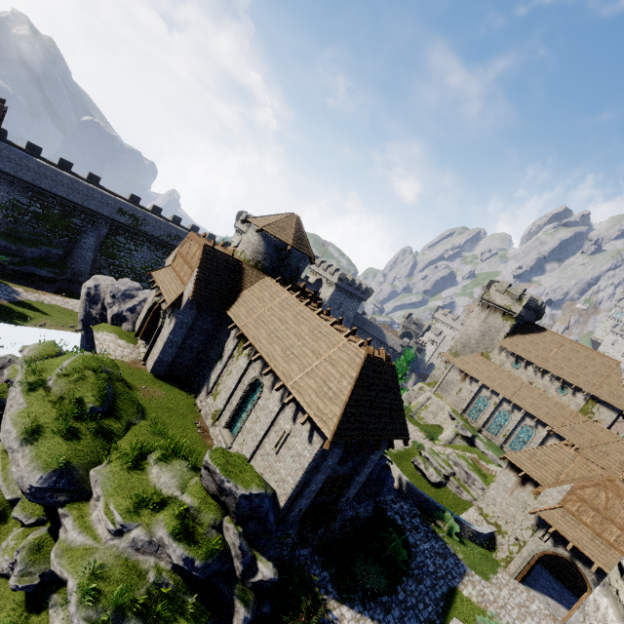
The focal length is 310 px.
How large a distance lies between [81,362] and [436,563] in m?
23.5

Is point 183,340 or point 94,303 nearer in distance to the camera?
point 183,340

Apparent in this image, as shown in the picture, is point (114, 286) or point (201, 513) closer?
point (201, 513)

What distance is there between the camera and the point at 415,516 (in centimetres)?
2186

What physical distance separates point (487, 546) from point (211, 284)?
29.2m

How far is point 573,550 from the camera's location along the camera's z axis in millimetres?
20000

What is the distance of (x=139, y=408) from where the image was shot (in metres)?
16.8

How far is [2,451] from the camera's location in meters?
14.0

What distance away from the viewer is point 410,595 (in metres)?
17.2

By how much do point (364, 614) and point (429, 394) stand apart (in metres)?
37.0

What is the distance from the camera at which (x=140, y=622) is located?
10148 millimetres

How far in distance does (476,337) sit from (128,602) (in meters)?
51.4

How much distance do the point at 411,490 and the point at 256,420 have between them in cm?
1553

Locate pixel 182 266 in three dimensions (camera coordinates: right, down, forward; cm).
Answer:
(-905, -318, 2186)

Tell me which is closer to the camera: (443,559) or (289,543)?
(289,543)

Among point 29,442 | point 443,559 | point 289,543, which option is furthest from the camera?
point 443,559

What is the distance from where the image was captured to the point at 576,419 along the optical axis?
3784 centimetres

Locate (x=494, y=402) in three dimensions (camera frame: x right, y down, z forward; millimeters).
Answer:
(25085, 12375, 42812)

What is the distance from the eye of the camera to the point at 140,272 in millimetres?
44562

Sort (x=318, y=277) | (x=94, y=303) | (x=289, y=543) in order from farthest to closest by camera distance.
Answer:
(x=318, y=277), (x=94, y=303), (x=289, y=543)

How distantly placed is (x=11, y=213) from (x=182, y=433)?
35847mm

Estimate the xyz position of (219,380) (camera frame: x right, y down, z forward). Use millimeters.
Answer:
(-5943, 4434, 20125)

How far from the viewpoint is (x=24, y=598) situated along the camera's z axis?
35.9 ft
